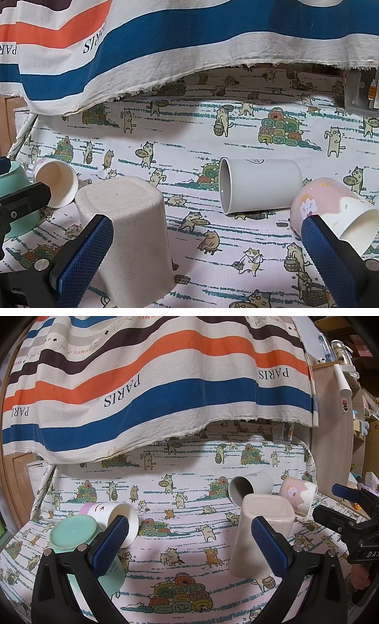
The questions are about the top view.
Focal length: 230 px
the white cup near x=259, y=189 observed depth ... 0.283 m.
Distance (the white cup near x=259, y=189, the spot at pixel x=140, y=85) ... 0.219 m.
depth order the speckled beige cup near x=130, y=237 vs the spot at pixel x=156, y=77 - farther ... The spot at pixel x=156, y=77.
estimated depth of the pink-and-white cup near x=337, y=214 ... 0.180 m.
